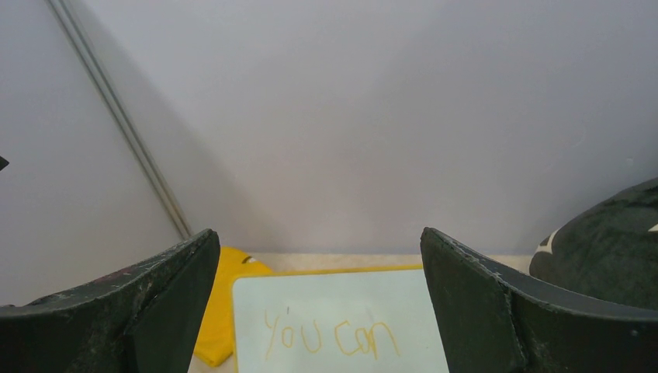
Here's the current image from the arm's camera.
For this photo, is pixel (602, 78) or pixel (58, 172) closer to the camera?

pixel (602, 78)

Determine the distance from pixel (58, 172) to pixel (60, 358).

88.6 centimeters

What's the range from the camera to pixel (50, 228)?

72.4 centimeters

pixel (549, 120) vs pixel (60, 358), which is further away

pixel (549, 120)

